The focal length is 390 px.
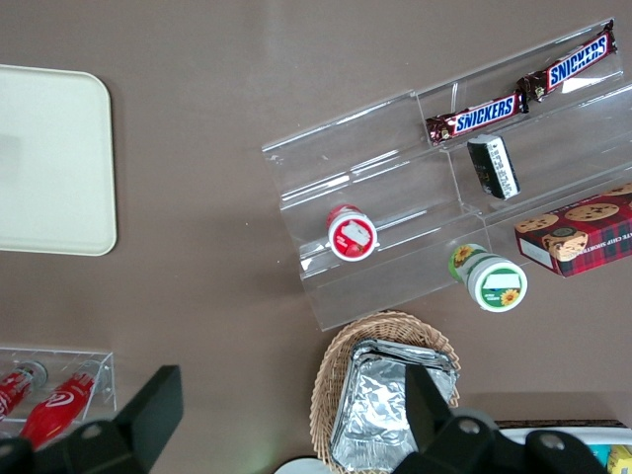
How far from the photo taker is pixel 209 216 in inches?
23.26

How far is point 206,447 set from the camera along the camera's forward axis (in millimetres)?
687

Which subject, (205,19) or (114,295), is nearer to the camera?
(205,19)

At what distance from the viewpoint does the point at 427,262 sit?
0.49m

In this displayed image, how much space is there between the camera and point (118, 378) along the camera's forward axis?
0.66 m

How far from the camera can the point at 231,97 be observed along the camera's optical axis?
0.55 m

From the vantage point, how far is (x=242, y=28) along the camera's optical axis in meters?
0.53

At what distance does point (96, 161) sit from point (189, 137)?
0.14 m

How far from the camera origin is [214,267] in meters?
0.61

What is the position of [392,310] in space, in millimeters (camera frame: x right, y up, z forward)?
(112, -122, 625)

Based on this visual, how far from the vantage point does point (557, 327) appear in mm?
647

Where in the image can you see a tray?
(49, 163)

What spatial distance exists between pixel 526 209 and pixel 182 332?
21.98 inches

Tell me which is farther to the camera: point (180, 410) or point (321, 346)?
point (321, 346)

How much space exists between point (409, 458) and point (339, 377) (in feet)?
1.88

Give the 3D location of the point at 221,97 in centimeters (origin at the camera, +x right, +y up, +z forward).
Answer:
(-14.0, 19.1, 54.8)

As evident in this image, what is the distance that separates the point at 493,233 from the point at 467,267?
0.413 ft

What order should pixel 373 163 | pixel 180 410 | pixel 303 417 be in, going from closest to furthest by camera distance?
pixel 180 410, pixel 373 163, pixel 303 417
